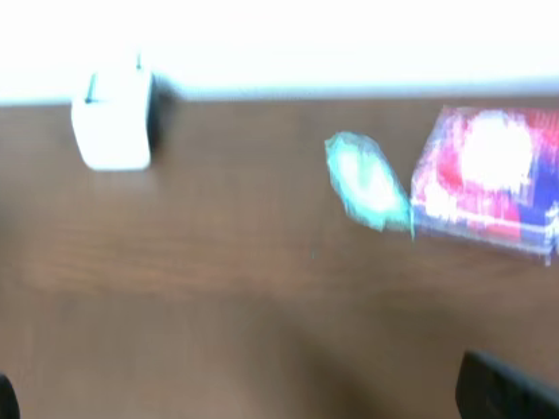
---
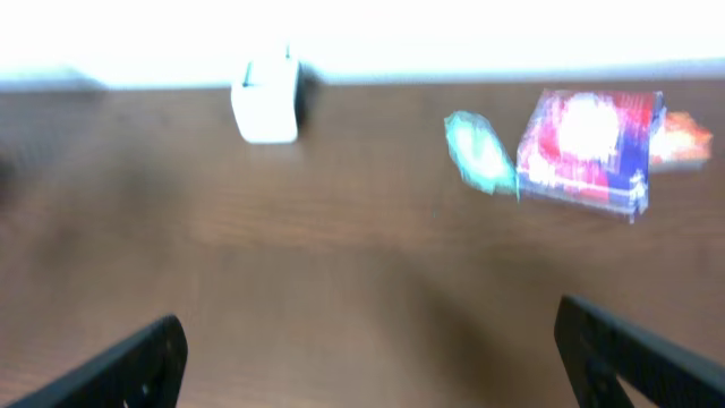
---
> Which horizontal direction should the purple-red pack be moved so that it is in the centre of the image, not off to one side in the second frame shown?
Left
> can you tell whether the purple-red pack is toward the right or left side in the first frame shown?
Right
